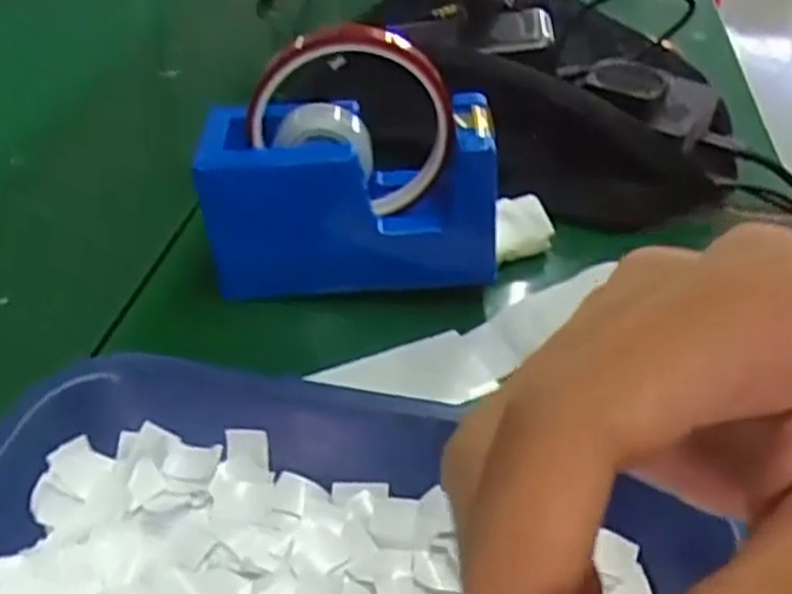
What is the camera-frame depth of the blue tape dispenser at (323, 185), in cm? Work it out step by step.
Edges: (200, 207), (498, 191)
True span across the view ≈ 13.7 cm
Span in the image = sqrt((498 - 200)^2 + (207 - 191)^2) = 298 px
Focal length ≈ 770 px
Depth = focal length * true span / span in the image = 770 * 13.7 / 298 = 35.4 cm
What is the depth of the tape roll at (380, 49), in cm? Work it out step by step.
Edges: (270, 61), (447, 157)
True span across the view ≈ 8.7 cm
Span in the image = sqrt((447 - 270)^2 + (157 - 61)^2) = 201 px
Depth = focal length * true span / span in the image = 770 * 8.7 / 201 = 33.3 cm
